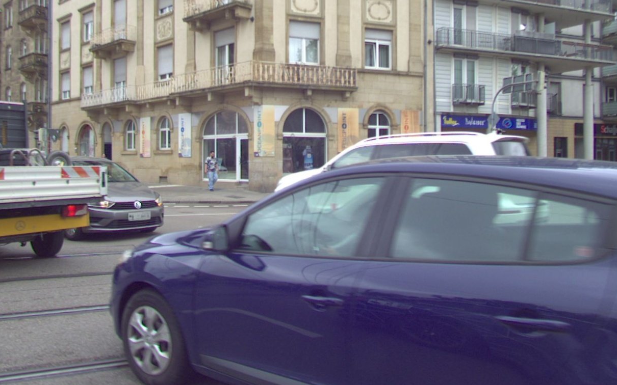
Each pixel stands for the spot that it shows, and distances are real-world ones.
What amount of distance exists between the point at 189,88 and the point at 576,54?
21632mm

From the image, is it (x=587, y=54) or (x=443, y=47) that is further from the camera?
(x=587, y=54)

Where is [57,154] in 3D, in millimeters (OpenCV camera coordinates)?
(-3457, -510, 6795)

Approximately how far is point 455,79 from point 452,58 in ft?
3.77

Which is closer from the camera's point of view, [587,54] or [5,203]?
[5,203]

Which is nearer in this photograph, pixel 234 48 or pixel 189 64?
pixel 189 64

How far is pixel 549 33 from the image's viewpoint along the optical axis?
28.6m

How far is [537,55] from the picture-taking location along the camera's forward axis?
2800 centimetres

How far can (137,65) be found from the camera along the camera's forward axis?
28.6 metres

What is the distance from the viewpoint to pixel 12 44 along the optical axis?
1636 inches

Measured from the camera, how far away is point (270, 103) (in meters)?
22.0

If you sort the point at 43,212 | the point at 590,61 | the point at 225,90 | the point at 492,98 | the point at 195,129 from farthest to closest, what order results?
1. the point at 590,61
2. the point at 492,98
3. the point at 195,129
4. the point at 225,90
5. the point at 43,212

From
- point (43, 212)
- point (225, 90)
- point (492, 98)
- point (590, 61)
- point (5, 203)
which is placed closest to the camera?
point (5, 203)

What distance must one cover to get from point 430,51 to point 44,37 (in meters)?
29.7

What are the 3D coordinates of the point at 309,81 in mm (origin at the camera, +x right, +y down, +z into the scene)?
(59, -4784, 22320)

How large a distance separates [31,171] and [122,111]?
2555cm

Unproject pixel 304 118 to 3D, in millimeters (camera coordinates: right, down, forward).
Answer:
(-188, -3278, 23018)

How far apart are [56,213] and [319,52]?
1814 centimetres

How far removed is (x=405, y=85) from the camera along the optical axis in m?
25.0

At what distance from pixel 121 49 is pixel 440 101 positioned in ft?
60.3

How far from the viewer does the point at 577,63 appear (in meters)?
30.2

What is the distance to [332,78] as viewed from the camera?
2286 centimetres

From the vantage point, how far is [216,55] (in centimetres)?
2427
